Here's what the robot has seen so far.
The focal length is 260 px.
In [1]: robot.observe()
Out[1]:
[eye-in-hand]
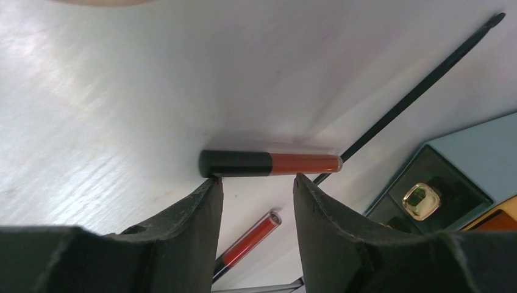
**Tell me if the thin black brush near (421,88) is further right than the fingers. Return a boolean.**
true

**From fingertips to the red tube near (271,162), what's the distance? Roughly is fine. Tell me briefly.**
Approximately 1 cm.

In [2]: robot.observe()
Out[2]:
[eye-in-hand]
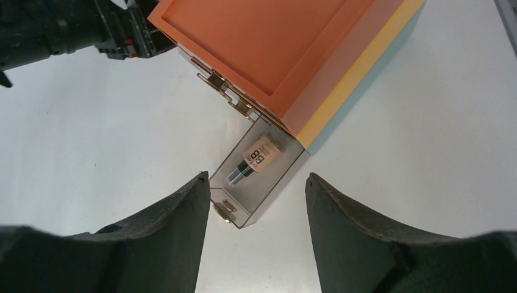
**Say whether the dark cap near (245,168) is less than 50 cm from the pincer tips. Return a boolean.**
true

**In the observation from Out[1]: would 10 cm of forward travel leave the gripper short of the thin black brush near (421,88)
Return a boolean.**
false

